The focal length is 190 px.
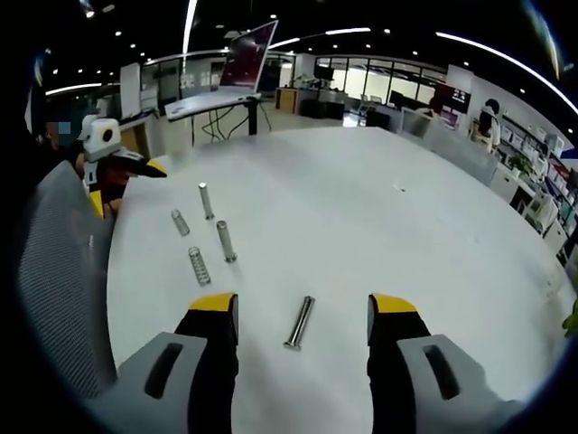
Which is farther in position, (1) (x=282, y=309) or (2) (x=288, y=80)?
(2) (x=288, y=80)

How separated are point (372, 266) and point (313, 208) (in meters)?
0.137

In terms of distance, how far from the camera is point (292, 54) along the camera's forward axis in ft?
14.644

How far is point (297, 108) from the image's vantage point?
4.258 meters

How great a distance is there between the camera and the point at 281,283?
205mm

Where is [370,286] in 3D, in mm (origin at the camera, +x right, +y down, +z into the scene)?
(89, 85, 206)

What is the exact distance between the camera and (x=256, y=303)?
0.599 feet

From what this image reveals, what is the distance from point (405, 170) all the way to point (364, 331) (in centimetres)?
50.7

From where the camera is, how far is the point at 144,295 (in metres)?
0.162

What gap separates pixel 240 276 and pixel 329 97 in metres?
5.266

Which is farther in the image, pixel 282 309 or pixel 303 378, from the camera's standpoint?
pixel 282 309

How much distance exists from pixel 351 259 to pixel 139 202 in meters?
0.412

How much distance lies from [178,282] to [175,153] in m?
0.481

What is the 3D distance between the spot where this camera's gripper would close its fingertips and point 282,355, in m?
0.071

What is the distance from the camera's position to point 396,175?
0.465 m

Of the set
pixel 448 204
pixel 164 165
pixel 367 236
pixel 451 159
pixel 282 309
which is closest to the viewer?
pixel 282 309

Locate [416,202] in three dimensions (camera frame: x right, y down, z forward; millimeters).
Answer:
(271, -29, 370)

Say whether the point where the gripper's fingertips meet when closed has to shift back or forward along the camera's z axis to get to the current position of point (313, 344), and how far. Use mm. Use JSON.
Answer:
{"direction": "forward", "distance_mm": 26}

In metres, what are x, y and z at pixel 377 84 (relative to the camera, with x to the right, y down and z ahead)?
(2.245, -3.621, 4.086)

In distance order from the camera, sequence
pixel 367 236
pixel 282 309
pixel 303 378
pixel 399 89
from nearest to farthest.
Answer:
pixel 303 378 → pixel 282 309 → pixel 367 236 → pixel 399 89

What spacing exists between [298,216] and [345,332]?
0.607ft

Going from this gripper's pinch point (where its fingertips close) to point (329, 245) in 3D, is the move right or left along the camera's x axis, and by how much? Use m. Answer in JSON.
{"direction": "right", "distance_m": 0.041}

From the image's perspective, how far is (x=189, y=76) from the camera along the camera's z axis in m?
3.658

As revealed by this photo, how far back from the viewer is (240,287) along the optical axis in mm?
196

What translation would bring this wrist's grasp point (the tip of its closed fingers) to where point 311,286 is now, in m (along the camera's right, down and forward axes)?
(0.013, 0.018, 0.079)

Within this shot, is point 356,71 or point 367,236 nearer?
point 367,236

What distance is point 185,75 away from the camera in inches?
141.52
